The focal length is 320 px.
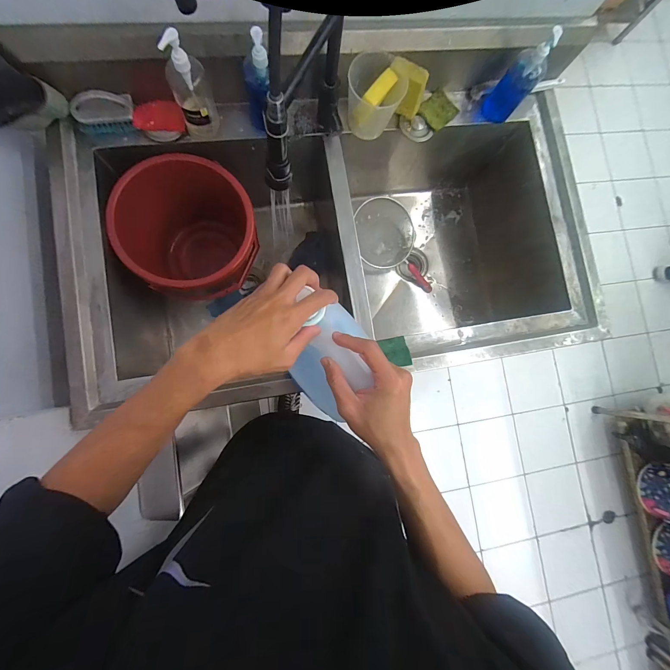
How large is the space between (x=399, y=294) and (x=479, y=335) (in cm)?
34.6

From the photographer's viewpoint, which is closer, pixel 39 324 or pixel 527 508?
pixel 39 324

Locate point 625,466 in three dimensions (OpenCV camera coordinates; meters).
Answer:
(1.398, 0.634, 1.527)

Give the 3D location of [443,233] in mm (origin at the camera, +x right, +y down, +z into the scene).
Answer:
(378, -354, 1107)

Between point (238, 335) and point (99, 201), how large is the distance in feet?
1.965

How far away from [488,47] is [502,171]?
0.996 ft

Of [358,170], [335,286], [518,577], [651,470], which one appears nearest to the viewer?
[335,286]

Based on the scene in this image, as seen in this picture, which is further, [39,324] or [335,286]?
[335,286]

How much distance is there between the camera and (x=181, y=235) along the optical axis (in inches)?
35.32

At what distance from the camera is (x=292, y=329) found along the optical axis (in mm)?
330

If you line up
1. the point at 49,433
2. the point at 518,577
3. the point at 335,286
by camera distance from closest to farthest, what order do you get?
the point at 49,433, the point at 335,286, the point at 518,577

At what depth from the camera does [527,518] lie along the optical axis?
5.145ft

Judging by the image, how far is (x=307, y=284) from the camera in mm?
362

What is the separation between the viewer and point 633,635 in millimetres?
1559

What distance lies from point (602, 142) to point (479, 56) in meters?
1.744

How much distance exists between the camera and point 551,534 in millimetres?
1565

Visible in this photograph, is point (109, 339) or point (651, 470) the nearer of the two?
point (109, 339)

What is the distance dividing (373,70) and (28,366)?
936mm

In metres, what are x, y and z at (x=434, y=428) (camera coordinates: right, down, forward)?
(0.502, 0.474, 1.605)

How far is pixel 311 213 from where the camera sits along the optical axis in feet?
3.391

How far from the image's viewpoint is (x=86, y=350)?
627 millimetres

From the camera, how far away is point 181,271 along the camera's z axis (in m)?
0.920

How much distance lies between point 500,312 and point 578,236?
28.7 centimetres
